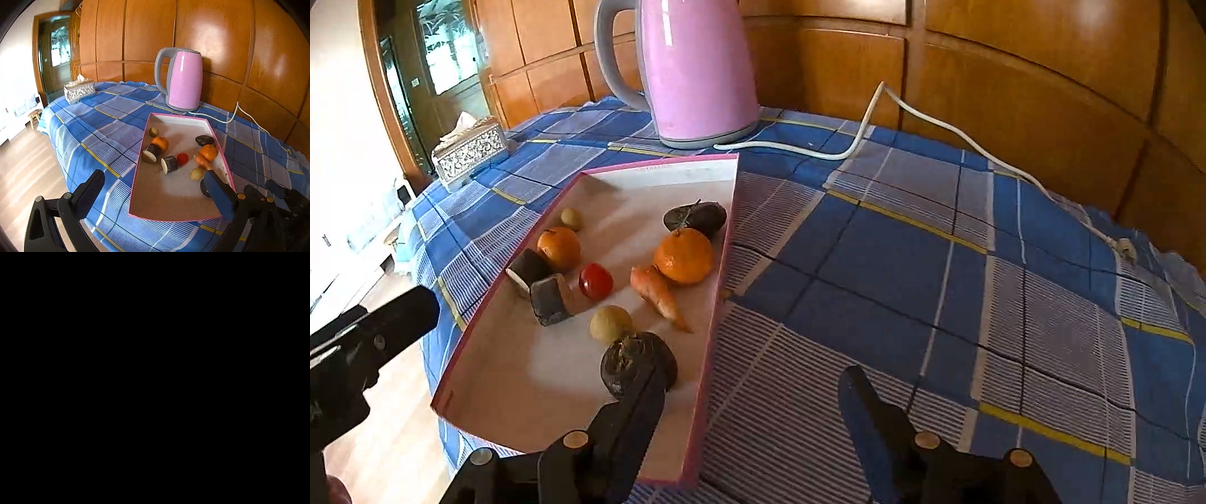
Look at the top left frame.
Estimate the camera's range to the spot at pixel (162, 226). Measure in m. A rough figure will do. Approx. 0.16 metres
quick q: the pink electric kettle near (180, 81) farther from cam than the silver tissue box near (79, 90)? No
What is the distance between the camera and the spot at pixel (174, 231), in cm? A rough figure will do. Approx. 15 centimetres
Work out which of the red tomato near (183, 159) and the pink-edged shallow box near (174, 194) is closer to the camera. The pink-edged shallow box
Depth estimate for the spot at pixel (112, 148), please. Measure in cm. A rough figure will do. Approx. 28 centimetres
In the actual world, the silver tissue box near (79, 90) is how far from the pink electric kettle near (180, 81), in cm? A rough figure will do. Approx. 49 centimetres
